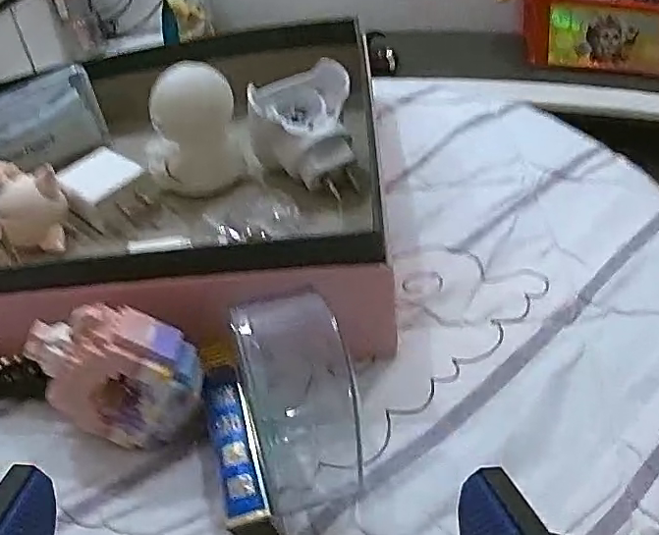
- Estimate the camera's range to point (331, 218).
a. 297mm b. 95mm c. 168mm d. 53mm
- a
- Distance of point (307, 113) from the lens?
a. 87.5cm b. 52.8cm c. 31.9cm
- c
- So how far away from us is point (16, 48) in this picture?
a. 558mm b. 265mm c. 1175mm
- c
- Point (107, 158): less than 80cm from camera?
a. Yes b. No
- a
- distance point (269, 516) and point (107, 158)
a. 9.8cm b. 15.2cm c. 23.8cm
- c
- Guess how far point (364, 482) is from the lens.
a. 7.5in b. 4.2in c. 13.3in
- a
